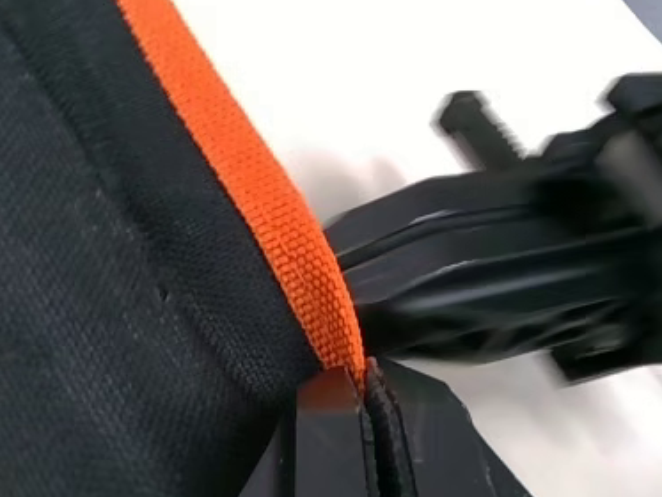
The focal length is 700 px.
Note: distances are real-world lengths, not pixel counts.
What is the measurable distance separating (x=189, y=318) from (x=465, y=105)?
104 mm

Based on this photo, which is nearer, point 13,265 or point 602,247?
point 13,265

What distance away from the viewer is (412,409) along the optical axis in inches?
3.06

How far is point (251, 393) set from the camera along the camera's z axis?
94mm

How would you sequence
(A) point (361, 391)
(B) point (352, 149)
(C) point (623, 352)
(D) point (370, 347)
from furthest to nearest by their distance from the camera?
(B) point (352, 149)
(C) point (623, 352)
(D) point (370, 347)
(A) point (361, 391)

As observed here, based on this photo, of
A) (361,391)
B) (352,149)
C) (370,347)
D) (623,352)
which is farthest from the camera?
(352,149)

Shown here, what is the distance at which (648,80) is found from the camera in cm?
13.2

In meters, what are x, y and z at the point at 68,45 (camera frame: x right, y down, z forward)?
(-0.041, -0.032, 0.111)

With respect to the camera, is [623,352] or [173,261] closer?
[173,261]

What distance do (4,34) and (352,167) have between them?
0.089 metres

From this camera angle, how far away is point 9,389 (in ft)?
0.285

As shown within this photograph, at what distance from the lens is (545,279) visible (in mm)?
119

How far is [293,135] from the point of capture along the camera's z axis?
6.73 inches

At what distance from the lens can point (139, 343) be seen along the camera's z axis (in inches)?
3.70

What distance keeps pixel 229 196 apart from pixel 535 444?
10.6 centimetres

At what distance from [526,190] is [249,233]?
0.053 metres

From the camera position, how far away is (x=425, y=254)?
0.114 metres

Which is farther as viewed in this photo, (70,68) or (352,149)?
(352,149)

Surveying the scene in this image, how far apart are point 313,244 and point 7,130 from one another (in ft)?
0.155

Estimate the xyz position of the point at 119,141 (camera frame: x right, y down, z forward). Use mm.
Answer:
(-31, -16, 105)

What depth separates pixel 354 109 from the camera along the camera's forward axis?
19.3 centimetres

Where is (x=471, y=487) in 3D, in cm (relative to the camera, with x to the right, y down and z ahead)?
(1.3, 2.3, 6.6)
